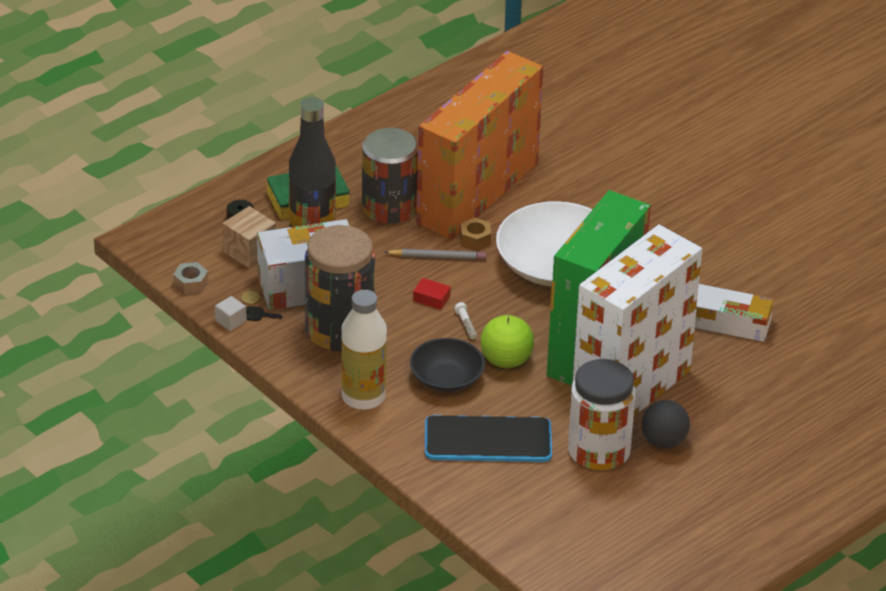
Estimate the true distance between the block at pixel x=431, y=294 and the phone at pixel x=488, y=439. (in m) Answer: 0.27 meters.
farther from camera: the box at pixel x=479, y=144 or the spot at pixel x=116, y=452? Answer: The spot at pixel x=116, y=452.
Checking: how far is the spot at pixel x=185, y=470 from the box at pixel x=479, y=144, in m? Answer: 0.93 meters.
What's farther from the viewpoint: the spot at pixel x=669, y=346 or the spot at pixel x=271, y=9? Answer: The spot at pixel x=271, y=9.
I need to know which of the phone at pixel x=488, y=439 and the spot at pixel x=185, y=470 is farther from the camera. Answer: The spot at pixel x=185, y=470.
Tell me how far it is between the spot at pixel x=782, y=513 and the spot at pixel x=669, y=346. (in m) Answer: 0.26 meters.
